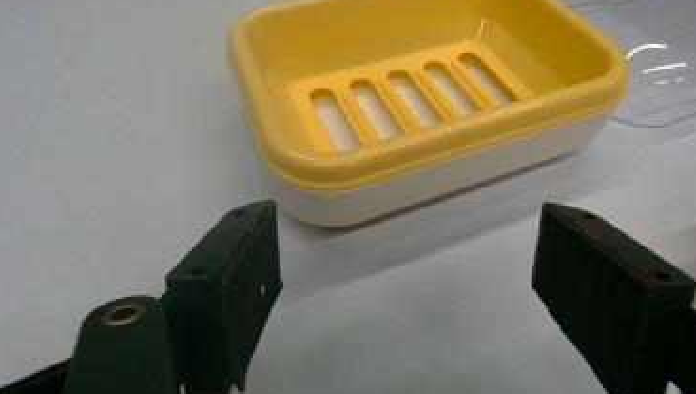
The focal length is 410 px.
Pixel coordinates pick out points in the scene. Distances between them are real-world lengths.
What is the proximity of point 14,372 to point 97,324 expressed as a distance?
0.085m

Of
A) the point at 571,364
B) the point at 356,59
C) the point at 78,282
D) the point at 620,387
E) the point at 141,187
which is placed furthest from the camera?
the point at 356,59

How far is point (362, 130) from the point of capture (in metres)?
0.159

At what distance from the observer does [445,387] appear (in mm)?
111

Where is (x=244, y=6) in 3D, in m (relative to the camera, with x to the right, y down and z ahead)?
(-0.057, -0.105, 0.232)

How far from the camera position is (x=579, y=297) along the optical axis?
7.9 cm

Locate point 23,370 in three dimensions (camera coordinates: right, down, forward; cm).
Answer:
(-9.1, 4.8, 11.8)

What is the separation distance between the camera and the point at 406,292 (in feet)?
0.421

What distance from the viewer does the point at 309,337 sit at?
0.121 m

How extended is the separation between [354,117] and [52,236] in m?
0.114

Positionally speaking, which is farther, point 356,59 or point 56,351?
point 356,59

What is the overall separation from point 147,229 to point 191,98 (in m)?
0.069

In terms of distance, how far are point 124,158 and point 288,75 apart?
0.237ft

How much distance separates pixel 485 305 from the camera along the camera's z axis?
0.125m

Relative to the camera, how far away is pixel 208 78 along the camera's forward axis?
195mm

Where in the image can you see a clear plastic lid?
(687, 42)

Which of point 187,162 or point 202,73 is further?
point 202,73

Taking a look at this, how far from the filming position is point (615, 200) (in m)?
0.146
